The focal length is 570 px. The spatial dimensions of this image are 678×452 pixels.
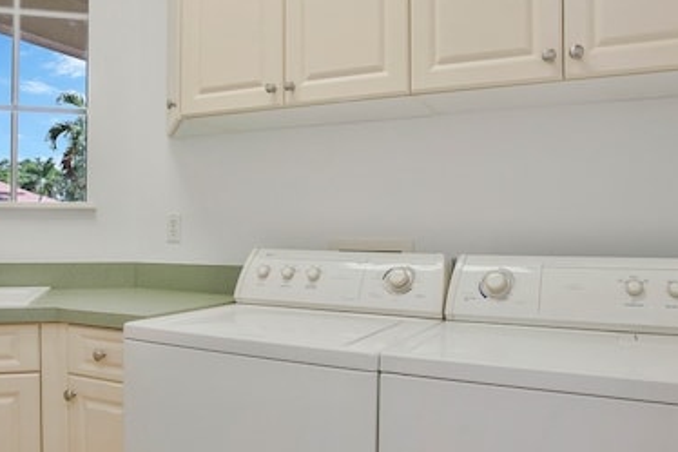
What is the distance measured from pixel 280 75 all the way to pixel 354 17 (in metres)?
0.27

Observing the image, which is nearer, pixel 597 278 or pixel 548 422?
pixel 548 422

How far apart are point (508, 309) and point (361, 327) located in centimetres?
38

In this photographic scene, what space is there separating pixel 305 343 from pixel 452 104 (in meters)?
0.87

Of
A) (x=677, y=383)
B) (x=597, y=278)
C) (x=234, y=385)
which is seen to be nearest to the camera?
(x=677, y=383)

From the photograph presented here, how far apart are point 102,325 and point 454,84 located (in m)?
1.17

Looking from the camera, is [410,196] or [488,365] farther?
[410,196]

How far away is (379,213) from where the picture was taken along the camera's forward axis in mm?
1876

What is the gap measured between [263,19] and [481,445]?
1.26 m

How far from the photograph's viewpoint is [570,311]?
4.59ft

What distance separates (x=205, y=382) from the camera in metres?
1.24

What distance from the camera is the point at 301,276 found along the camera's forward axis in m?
1.71

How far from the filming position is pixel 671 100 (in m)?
1.56

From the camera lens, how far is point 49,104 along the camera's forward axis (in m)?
2.30

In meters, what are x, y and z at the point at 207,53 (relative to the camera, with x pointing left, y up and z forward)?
(0.41, 0.53, 1.71)

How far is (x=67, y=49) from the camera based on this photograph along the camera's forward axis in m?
2.30

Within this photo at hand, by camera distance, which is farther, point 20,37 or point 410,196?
point 20,37

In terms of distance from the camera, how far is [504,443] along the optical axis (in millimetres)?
991

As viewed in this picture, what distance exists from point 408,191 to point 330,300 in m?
0.46

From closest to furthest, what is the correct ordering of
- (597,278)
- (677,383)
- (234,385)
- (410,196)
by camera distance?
(677,383), (234,385), (597,278), (410,196)

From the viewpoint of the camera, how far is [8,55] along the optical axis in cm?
226

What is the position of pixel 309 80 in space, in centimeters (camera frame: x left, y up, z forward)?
(9, 41, 159)

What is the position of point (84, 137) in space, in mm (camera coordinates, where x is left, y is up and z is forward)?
(1074, 375, 2309)
